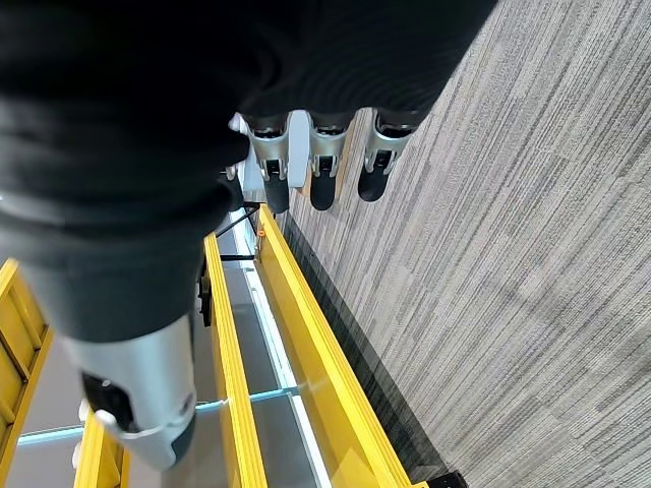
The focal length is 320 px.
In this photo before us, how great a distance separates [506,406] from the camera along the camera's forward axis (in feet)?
2.15

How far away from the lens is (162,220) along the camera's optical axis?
0.06 meters

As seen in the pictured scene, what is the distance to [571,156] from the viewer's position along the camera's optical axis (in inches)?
20.35

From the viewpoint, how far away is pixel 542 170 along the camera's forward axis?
0.56 metres

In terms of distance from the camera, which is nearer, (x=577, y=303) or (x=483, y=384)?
(x=577, y=303)

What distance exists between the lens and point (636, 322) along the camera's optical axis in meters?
0.46

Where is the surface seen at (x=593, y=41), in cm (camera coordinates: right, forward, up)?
(42.6, 47.4, 32.9)

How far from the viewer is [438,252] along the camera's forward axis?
78.0 centimetres

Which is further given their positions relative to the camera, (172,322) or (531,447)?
(531,447)

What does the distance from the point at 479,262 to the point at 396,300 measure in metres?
0.29

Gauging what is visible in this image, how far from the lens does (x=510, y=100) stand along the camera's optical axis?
0.59 meters

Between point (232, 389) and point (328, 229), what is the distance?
2.332 ft

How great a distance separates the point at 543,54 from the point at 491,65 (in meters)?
0.10

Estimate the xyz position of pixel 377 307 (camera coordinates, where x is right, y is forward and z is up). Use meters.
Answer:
(0.214, 1.012, -0.152)

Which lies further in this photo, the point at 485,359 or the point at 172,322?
the point at 485,359

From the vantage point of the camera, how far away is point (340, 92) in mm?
70

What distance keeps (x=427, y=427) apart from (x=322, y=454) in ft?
1.05

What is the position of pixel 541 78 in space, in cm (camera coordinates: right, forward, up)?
(39.2, 54.3, 30.7)

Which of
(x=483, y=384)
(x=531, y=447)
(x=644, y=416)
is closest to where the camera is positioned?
(x=644, y=416)

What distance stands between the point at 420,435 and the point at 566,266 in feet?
1.97

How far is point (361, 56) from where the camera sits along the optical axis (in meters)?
0.06

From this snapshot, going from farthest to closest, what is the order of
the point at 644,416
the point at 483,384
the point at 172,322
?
the point at 483,384
the point at 644,416
the point at 172,322
